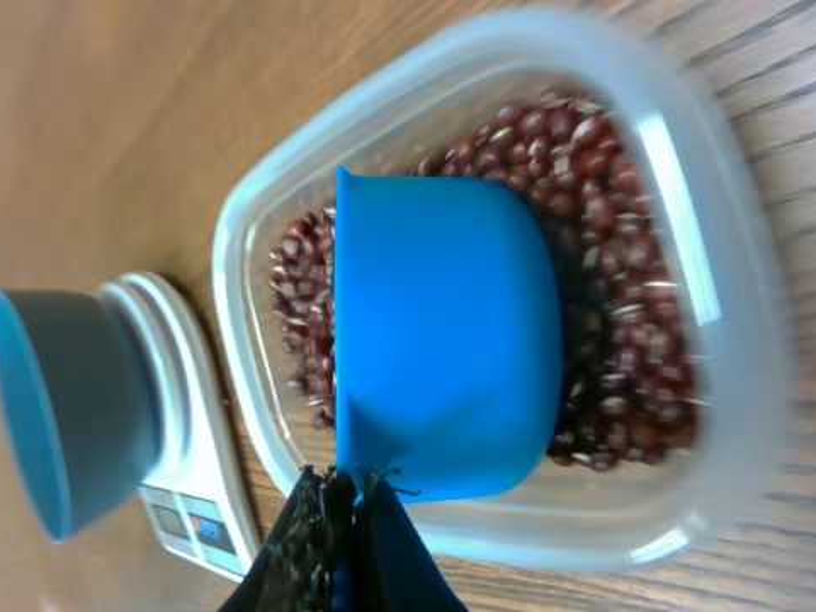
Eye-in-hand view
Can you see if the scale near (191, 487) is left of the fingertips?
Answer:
Yep
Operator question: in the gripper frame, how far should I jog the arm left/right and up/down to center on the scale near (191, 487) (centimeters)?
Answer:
11.6 cm left and 19.9 cm down
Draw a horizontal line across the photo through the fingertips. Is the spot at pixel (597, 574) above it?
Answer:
Nope
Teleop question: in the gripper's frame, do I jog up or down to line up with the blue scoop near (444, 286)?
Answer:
Up
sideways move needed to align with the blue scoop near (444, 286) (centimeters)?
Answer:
1.8 cm right
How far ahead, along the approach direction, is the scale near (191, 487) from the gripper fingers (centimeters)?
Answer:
21.7 cm
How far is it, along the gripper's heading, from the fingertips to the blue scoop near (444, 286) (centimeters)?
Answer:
3.5 cm
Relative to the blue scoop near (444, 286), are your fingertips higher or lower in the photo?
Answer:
Lower
